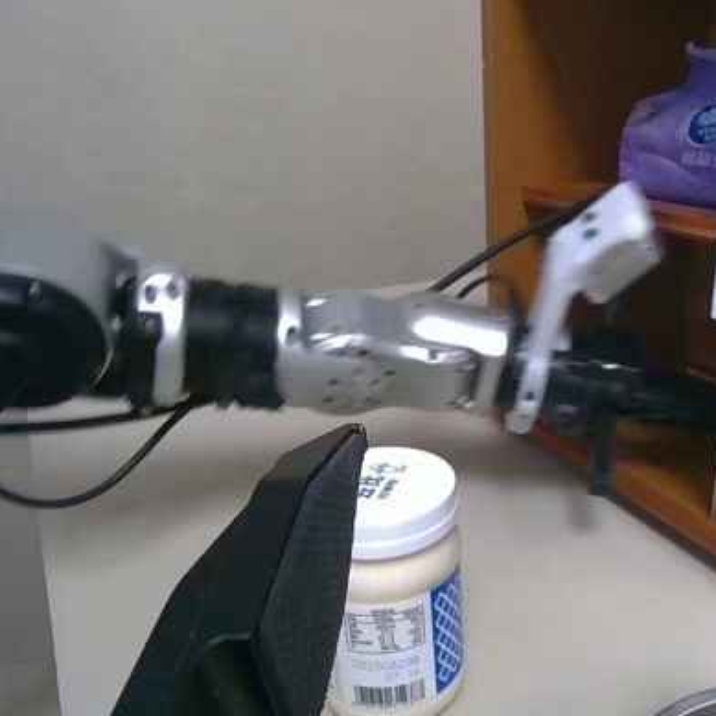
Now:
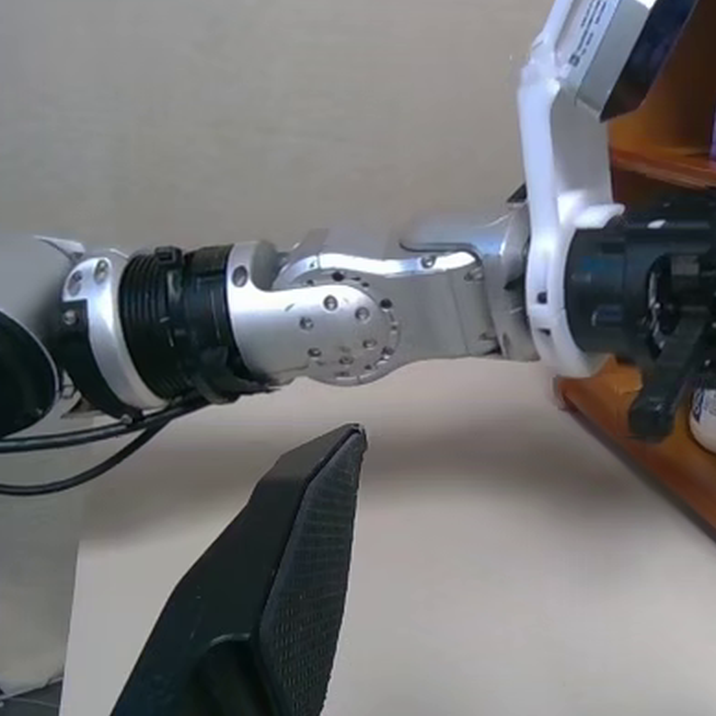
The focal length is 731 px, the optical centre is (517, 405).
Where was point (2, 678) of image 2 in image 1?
out of view
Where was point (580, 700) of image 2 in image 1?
[556, 674]
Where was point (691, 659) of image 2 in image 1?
[647, 629]
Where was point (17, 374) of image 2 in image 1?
moved
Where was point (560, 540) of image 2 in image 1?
[515, 541]
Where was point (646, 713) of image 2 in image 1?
[615, 677]
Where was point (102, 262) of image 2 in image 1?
moved
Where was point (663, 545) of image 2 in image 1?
[608, 537]
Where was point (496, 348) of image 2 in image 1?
moved
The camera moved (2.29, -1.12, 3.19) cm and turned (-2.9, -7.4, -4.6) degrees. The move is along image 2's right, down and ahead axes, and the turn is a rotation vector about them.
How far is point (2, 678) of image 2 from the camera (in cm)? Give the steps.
Match in image 1: out of view, so can't triangulate
Depth ≈ 106.0 cm
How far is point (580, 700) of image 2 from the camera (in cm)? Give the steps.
Match in image 1: (556, 674)
Lens distortion: small
Without the rotation = (556, 674) rotated by (2.9, 7.4, 4.6) degrees = (630, 642)
Parallax in y = 642 - 700 = -58 px
Pixels from centre = 642 - 405 = 237 px
Depth = (focal length · move down - pixels from centre · move ahead) / parallax = (731 · (-1.12) - 237 · 3.19) / (-58) = (-818.72 - 756.03) / (-58) = -1574.75 / (-58) = 27.2 cm
